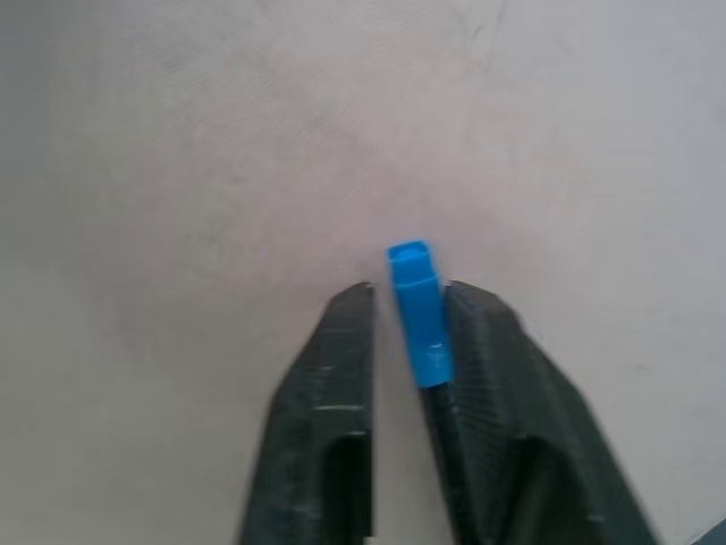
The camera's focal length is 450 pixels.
**Question:** What's the distance from my viewpoint to the point at (636,311)?
[a] 0.029 m [b] 0.214 m [c] 0.110 m [d] 0.057 m
**Answer:** [c]

**Question:** Kindly provide the distance between the point at (127,320) and the blue cap located at (416,312).
[a] 0.065 m [b] 0.018 m [c] 0.035 m
**Answer:** [a]

**Question:** What's the range from the camera to the blue cap located at (416,312)?
[a] 0.104 m [b] 0.052 m
**Answer:** [a]

**Question:** Distance of the point at (89,174) relative to the point at (458,143)?
[a] 0.149 m [b] 0.078 m [c] 0.285 m [d] 0.040 m
**Answer:** [b]

